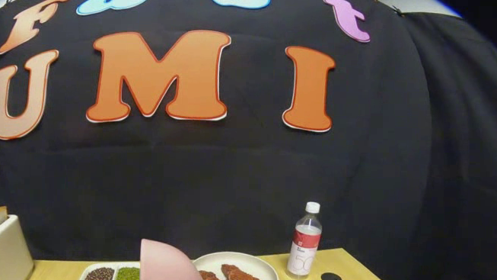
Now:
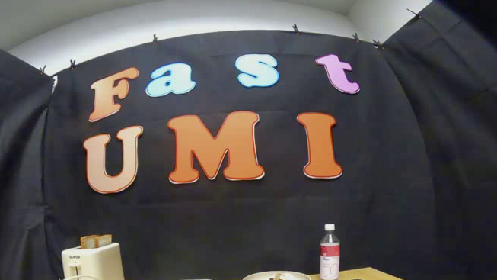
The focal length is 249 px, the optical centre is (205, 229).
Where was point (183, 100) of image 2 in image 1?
[125, 18]
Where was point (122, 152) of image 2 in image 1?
[29, 84]
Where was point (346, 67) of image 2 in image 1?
[359, 16]
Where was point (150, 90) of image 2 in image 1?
[82, 8]
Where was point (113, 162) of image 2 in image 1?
[17, 99]
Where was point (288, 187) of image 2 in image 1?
[257, 135]
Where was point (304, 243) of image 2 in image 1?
[270, 212]
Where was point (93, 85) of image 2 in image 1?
[17, 16]
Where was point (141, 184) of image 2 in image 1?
[49, 124]
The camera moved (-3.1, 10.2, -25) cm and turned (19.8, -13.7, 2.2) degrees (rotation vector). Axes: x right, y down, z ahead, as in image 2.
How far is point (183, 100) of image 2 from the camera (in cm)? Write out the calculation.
Match in image 1: (125, 18)
Lens distortion: too large to triangulate
Depth by eye ≈ 88.9 cm
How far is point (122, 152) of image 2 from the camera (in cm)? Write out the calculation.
Match in image 1: (29, 84)
Lens distortion: too large to triangulate
Depth by eye ≈ 93.0 cm
